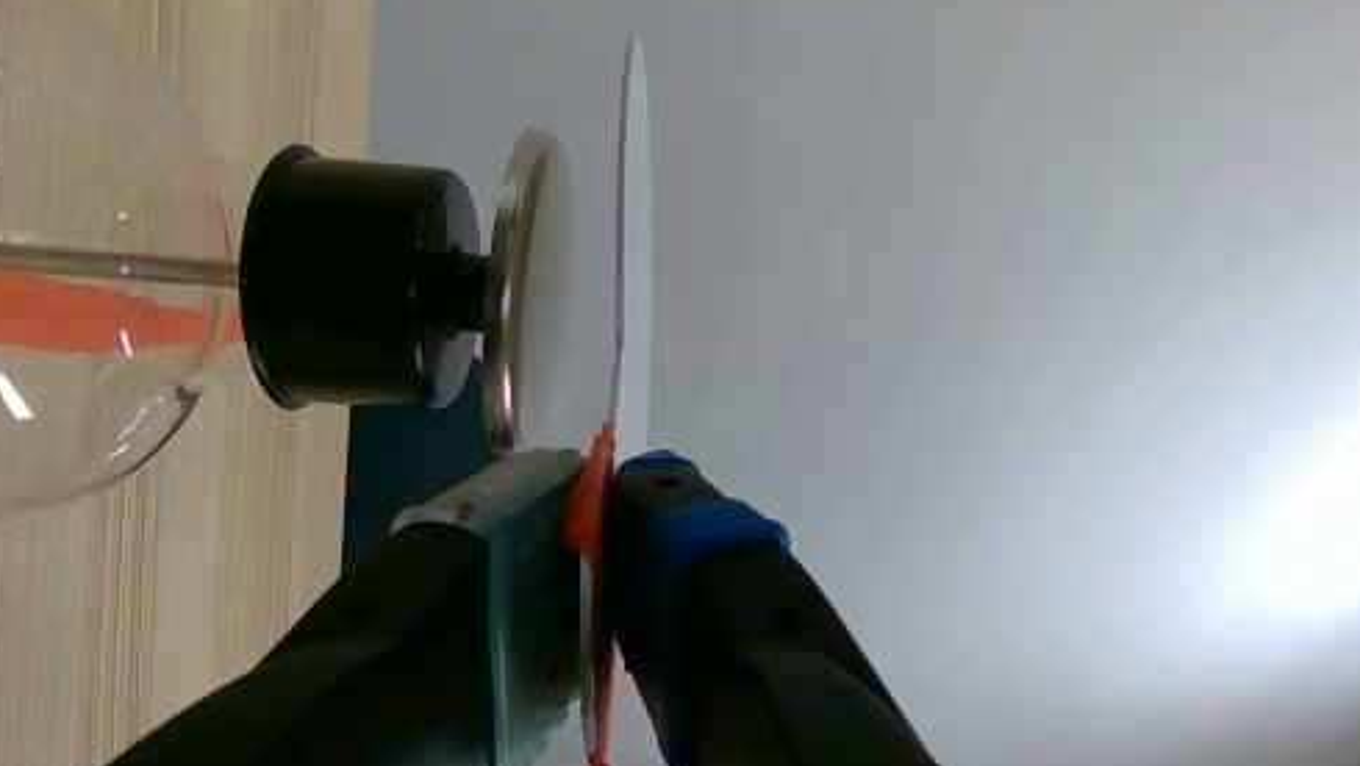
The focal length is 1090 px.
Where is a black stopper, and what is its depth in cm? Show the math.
Location: (362, 267)
Opposite edges: (362, 162), (362, 401)
Size in pixels = 401 - 162 = 239 px
Physical size: about 3.4 cm
Depth = focal length * physical size / size in pixels = 1090 * 3.4 / 239 = 15.5 cm
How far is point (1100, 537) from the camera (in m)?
1.768
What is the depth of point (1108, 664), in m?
2.125
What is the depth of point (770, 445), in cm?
162.5
